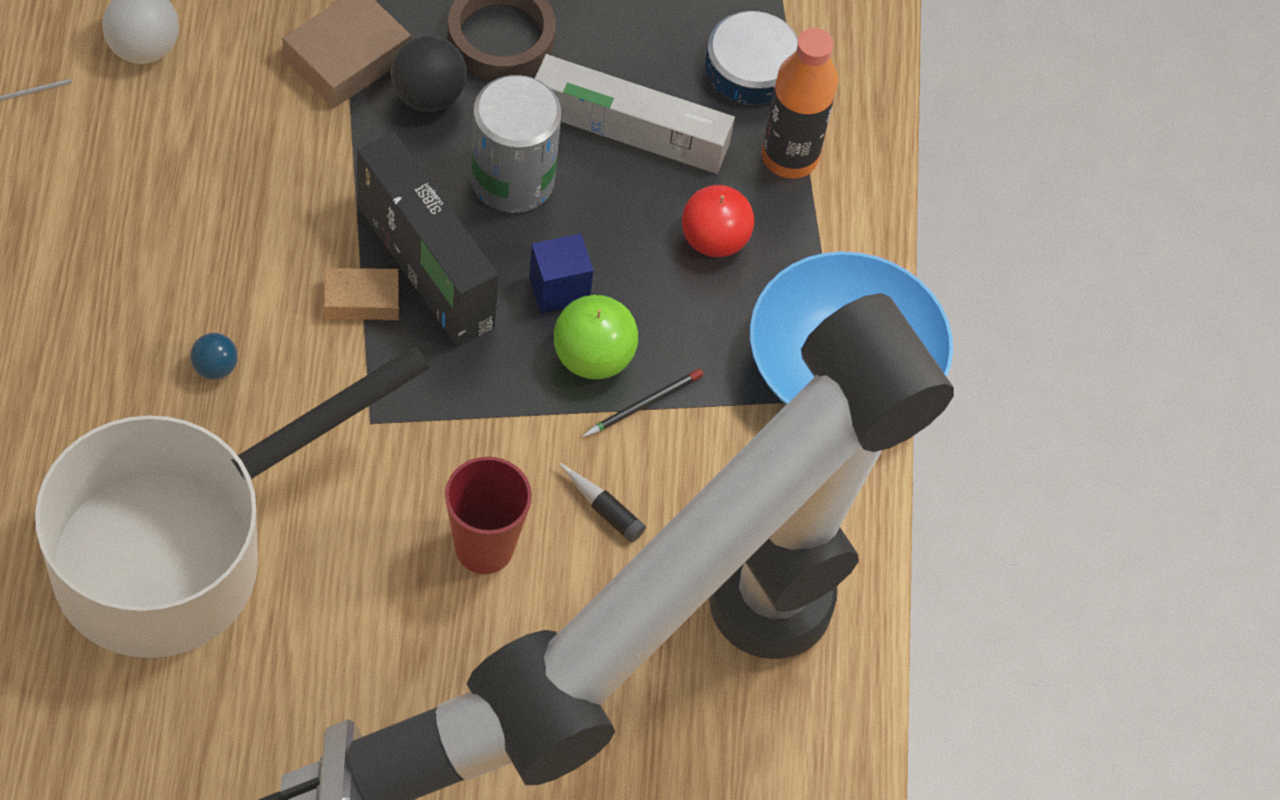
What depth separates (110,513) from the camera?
90.43 inches

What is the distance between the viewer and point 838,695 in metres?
2.27

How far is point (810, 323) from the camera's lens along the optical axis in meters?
2.44

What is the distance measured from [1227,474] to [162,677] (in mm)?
1343

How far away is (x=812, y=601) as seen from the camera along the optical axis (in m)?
2.22

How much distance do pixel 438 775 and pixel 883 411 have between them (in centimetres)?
41.9

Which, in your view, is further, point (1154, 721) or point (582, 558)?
point (1154, 721)

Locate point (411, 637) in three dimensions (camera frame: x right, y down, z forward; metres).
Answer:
(-0.184, 0.191, 2.270)

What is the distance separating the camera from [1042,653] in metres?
2.97

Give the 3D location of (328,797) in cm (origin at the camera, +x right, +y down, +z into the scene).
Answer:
(-22.5, 28.7, 203.6)

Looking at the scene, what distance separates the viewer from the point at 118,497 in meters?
2.31

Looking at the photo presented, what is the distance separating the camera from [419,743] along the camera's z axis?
2.04 metres

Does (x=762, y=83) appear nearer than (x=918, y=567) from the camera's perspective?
Yes

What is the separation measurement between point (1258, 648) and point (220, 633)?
1.24m

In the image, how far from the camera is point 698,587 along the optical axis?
2.01 m

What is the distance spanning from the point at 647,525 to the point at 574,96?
0.40 metres

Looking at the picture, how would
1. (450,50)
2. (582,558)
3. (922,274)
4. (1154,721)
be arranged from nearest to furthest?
(582,558), (450,50), (1154,721), (922,274)
